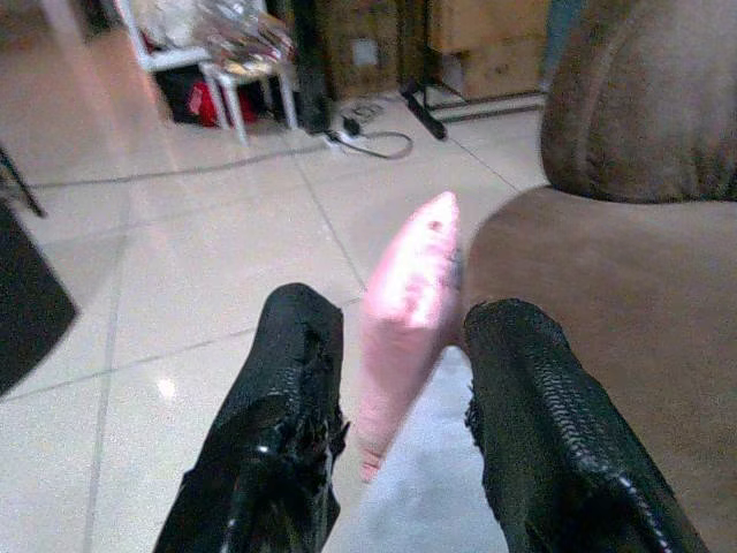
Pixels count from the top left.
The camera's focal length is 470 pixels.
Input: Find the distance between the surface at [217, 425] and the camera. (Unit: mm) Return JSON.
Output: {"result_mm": 64}
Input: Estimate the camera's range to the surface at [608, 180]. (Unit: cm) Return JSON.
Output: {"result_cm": 59.7}
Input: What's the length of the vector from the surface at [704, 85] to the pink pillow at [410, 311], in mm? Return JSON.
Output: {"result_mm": 424}
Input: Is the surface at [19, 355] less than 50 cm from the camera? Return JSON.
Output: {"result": false}
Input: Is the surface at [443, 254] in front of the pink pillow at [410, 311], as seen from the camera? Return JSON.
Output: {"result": false}
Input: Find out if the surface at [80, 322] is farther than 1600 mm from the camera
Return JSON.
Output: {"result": false}
